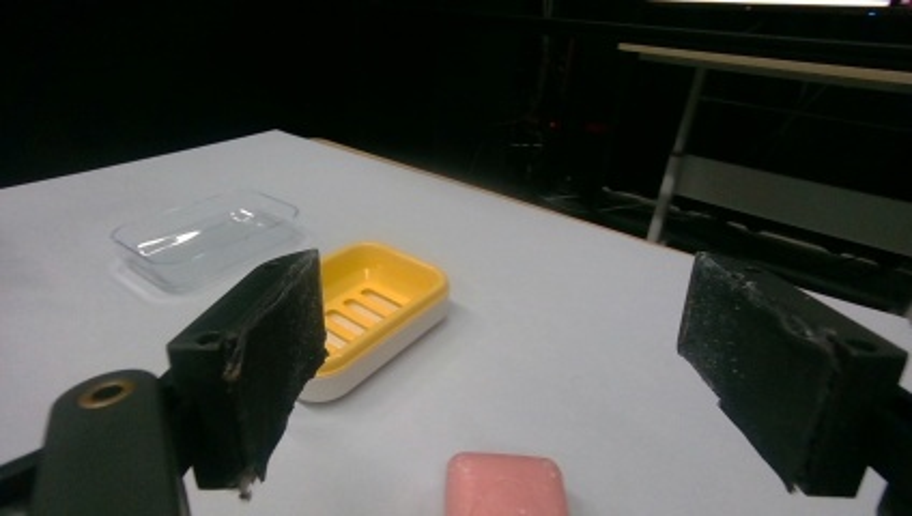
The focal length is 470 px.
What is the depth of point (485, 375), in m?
0.30
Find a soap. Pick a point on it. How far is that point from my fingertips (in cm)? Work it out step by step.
Where the fingertips would meet: pixel (492, 284), depth ≈ 11.2 cm
Soap: pixel (506, 486), depth ≈ 20.1 cm
Forward = object depth - fingertip depth = 20.1 - 11.2 = 8.9 cm
Right of the fingertips ≈ 1.3 cm
Down from the fingertips ≈ 9.2 cm
Total distance = √(forward² + right² + down²) = √(8.9² + 1.3² + 9.2²) = 12.9 cm
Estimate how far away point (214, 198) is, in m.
0.48
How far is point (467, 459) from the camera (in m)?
0.21
